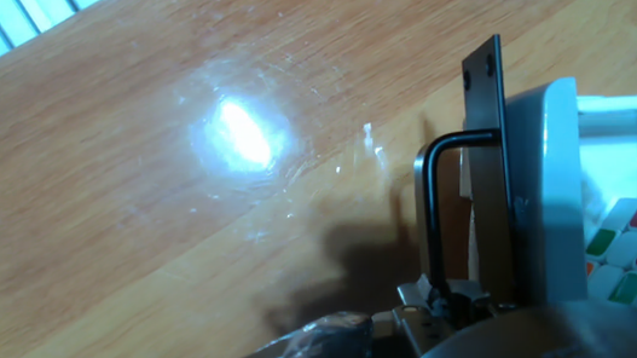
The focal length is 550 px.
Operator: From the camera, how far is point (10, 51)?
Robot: 354 mm
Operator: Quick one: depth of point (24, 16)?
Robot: 356 mm
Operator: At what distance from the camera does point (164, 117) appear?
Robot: 361 mm
